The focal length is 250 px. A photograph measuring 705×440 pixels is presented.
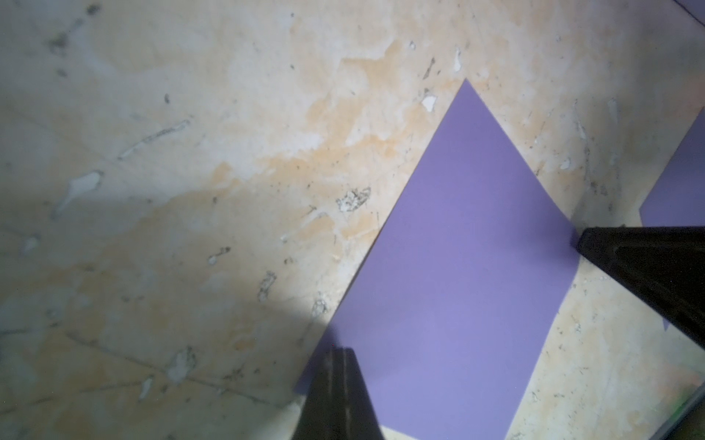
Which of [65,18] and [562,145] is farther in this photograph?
[562,145]

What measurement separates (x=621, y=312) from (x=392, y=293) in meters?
0.225

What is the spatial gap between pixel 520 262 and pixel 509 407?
83 mm

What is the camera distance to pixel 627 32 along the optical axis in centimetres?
16.6

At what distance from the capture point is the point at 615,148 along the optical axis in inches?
6.78

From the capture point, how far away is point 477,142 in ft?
0.396

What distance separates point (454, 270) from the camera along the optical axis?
120 millimetres

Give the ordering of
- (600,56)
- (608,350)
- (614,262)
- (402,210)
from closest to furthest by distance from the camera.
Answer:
(402,210) → (614,262) → (600,56) → (608,350)

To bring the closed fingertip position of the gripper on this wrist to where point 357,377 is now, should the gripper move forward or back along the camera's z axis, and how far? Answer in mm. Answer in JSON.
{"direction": "back", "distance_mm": 18}

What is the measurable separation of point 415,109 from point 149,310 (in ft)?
0.389

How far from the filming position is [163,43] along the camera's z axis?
0.071 meters

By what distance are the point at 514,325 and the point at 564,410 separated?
0.096 meters

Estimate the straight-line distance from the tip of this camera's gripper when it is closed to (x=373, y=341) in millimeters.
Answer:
17

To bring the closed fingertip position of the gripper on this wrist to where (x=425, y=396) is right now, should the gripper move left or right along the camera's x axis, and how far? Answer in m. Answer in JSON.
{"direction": "right", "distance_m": 0.041}

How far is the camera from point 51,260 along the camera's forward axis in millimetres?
65

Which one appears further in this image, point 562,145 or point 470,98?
point 562,145

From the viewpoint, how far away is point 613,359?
7.81 inches

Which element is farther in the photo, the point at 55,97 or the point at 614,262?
the point at 614,262

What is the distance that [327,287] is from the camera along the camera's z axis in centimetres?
9.6

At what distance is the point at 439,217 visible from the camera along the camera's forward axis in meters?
0.114

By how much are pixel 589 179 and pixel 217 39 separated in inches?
8.75

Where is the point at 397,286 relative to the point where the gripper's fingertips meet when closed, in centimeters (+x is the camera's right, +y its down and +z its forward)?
(2.4, -2.3, 1.3)

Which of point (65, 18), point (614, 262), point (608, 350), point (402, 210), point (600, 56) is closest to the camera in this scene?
point (65, 18)

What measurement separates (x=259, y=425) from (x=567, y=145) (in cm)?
21.2

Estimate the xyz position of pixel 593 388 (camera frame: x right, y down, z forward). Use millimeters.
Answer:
(194, 121, 189)

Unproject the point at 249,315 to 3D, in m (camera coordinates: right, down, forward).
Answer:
(-0.032, 0.031, 0.086)

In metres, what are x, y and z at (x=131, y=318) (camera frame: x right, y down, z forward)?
(-0.063, 0.027, 0.073)
